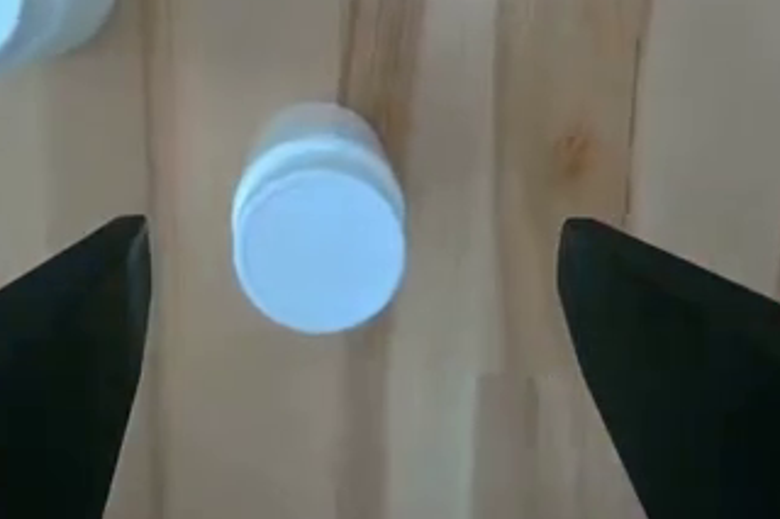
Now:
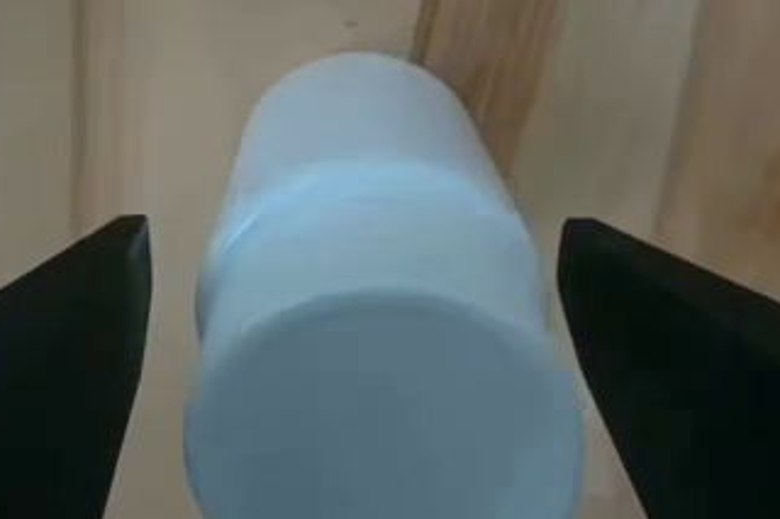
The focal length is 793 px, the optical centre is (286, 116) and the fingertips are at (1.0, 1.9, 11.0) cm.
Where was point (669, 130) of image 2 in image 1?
[492, 131]
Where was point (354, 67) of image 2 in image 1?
[307, 110]
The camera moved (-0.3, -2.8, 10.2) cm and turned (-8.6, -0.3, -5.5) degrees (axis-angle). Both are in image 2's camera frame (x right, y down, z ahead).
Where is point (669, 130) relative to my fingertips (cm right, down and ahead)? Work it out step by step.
Match in image 1: (492, 131)
Lens distortion: small
Corrected for the turn = (492, 131) rotated by (8.6, 0.3, 5.5) degrees = (501, 32)
Shift in x = 501 - 669 = -168 px
Pixels from centre = 501 - 286 = 215 px
Depth = (focal length * move right - pixels from centre * move ahead) / shift = (793 * (-0.3) - 215 * 10.2) / (-168) = (-237.9 - 2193) / (-168) = -2430.9 / (-168) = 14.5 cm
Right of the camera = (x - centre x) * depth / focal length = (669 - 286) * 14.5 / 793 = 7.0 cm
Down from the camera = (y - centre y) * depth / focal length = (130 - 116) * 14.5 / 793 = 0.3 cm
Offset = (right, down, depth) - fingertips = (7.0, 0.3, 14.5) - (1.0, 1.9, 11.0) = (6.0, -1.6, 3.5) cm
Between the fingers? no
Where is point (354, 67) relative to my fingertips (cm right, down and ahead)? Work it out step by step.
Match in image 1: (307, 110)
Lens distortion: small
Corrected for the turn = (307, 110) rotated by (8.6, 0.3, 5.5) degrees = (318, -8)
Shift in y = -8 - 67 = -75 px
Pixels from centre = -8 - 116 = -124 px
Depth = (focal length * move down - pixels from centre * move ahead) / shift = (793 * (-2.8) - (-124) * 10.2) / (-75) = (-2220.4 - (-1264.8)) / (-75) = -955.6 / (-75) = 12.7 cm
Right of the camera = (x - centre x) * depth / focal length = (354 - 286) * 12.7 / 793 = 1.1 cm
Down from the camera = (y - centre y) * depth / focal length = (67 - 116) * 12.7 / 793 = -0.8 cm
Offset = (right, down, depth) - fingertips = (1.1, -0.8, 12.7) - (1.0, 1.9, 11.0) = (0.1, -2.7, 1.7) cm
Between the fingers? no
